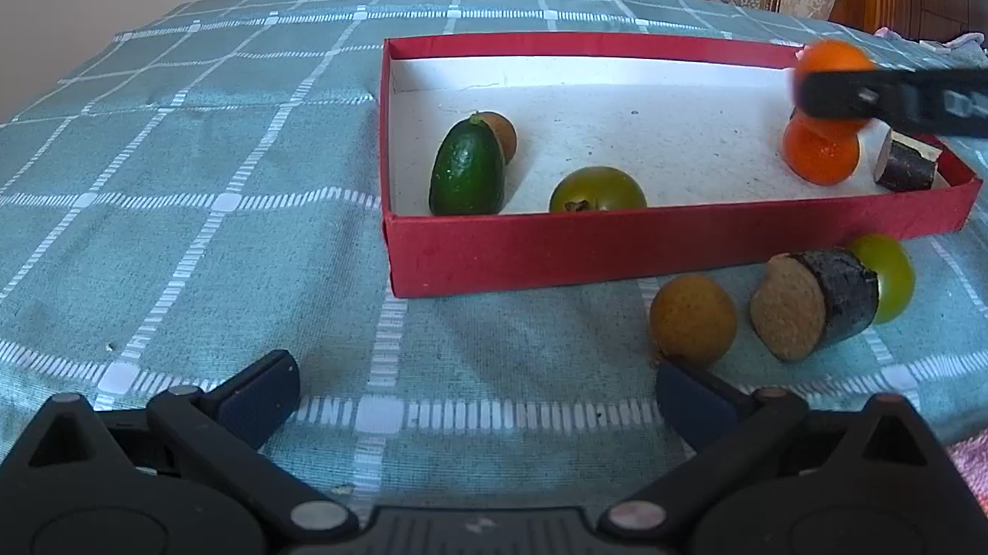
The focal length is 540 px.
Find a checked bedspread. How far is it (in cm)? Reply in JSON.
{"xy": [129, 205], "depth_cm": 22.8}
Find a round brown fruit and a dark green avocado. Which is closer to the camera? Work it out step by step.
Round brown fruit: pixel (693, 319), depth ≈ 14.9 cm
Dark green avocado: pixel (465, 169), depth ≈ 20.1 cm
Compare the depths: 14.9 < 20.1
Closer: round brown fruit
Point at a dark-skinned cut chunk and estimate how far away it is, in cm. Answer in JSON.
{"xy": [813, 303], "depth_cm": 14.5}
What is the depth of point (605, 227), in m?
0.170
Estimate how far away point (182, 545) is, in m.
0.049
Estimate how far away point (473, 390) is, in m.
0.153
